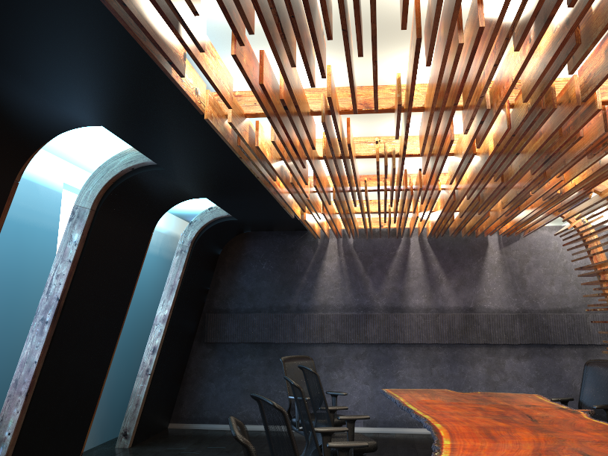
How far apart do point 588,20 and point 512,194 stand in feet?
13.8

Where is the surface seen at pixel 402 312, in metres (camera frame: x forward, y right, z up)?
(10.60, 1.55, -1.30)

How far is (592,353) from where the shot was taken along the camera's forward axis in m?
10.2

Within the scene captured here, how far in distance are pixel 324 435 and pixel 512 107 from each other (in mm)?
2949

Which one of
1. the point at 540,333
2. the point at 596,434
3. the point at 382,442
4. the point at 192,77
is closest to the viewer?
the point at 192,77

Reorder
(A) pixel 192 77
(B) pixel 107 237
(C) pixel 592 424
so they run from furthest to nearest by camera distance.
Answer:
(B) pixel 107 237
(C) pixel 592 424
(A) pixel 192 77

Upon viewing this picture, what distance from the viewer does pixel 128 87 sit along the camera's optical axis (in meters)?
3.99

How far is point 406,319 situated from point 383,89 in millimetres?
6500

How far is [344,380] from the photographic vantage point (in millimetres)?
10571

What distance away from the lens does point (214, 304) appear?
36.0 ft

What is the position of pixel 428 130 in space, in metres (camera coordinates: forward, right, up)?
(4.49, 0.86, 0.68)

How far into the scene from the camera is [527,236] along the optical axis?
34.5 ft

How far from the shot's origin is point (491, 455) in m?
4.39

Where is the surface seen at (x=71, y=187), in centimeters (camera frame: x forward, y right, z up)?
(844, -300, 52)

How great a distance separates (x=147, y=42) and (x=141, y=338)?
8.47 meters

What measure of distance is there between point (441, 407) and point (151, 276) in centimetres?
612

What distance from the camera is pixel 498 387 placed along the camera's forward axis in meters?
10.3

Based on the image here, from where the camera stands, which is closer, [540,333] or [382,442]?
[382,442]

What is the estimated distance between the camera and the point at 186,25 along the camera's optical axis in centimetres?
282

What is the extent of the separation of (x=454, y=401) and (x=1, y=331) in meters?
4.75

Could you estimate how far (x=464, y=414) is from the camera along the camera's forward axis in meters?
6.25

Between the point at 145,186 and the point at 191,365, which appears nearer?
the point at 145,186
